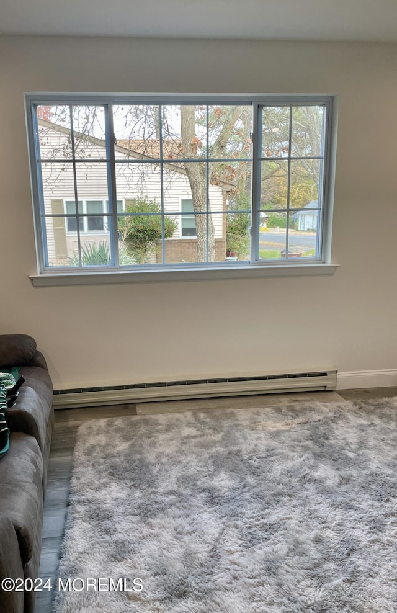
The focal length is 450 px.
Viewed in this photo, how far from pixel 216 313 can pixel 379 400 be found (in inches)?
52.6

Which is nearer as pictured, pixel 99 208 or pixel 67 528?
pixel 67 528

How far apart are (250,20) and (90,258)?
1783 mm

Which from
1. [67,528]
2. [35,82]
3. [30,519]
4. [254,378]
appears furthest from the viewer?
[254,378]

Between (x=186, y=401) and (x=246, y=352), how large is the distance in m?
0.57

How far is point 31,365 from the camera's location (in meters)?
2.75

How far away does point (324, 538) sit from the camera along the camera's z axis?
1.89 m

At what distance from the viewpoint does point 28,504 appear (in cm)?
153

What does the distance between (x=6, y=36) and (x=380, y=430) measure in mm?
3316

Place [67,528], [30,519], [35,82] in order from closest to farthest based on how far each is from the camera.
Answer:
1. [30,519]
2. [67,528]
3. [35,82]

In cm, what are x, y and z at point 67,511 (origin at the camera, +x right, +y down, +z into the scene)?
(-60, 94, 207)

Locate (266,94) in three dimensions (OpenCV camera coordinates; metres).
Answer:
(0.46, -1.44, 3.08)

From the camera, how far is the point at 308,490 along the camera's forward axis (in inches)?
86.9

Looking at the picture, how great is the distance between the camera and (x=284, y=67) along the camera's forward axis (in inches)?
119

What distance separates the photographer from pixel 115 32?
276 centimetres

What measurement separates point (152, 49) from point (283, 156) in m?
1.12

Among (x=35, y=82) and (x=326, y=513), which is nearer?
(x=326, y=513)

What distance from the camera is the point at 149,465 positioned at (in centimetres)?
243

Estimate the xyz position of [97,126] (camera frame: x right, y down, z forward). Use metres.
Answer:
(-0.68, -1.21, 3.04)

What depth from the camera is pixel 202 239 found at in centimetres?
328

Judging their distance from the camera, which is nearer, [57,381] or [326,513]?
[326,513]

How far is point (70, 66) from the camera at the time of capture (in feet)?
9.31

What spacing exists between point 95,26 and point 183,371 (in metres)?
2.28
